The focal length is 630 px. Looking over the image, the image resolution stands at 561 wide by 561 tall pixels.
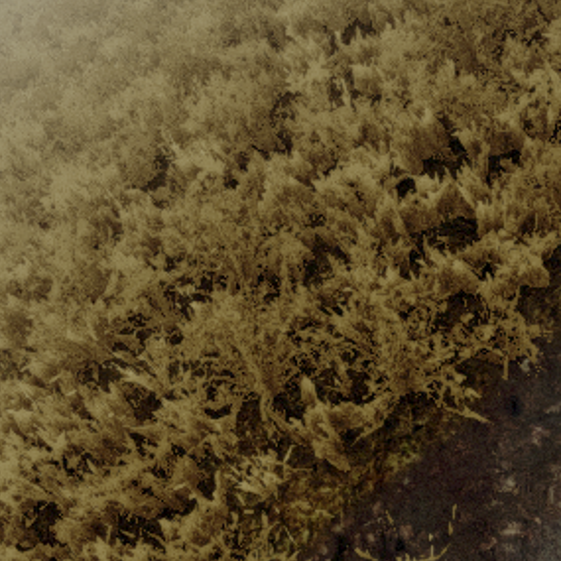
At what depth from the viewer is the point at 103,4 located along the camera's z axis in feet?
27.6

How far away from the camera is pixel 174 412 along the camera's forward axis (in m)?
3.76

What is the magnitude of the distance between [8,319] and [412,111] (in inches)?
135

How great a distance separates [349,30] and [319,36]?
42cm

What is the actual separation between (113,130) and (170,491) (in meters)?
3.78

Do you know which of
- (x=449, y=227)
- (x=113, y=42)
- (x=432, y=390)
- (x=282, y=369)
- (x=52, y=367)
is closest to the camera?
(x=432, y=390)

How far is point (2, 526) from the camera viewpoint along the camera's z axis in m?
3.73

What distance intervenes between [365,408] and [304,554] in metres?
0.73

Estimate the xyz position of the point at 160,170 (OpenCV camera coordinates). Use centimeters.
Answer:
(-110, -101, 552)

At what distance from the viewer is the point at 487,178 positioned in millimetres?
4217

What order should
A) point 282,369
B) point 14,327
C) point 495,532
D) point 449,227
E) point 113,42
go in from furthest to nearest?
point 113,42, point 14,327, point 449,227, point 282,369, point 495,532

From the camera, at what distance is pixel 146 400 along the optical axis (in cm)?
410

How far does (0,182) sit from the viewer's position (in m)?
6.08

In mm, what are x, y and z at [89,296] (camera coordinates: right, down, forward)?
(-1470, 106, 4696)

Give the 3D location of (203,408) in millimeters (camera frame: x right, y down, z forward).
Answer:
(-485, 738, 3874)

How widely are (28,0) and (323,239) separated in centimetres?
841

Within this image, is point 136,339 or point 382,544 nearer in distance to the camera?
point 382,544

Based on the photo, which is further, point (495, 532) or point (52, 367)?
point (52, 367)

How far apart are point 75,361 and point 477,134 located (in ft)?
10.1

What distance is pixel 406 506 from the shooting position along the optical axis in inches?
126

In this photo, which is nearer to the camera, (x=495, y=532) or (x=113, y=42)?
(x=495, y=532)

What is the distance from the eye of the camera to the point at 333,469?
11.1ft

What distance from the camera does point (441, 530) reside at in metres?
3.09
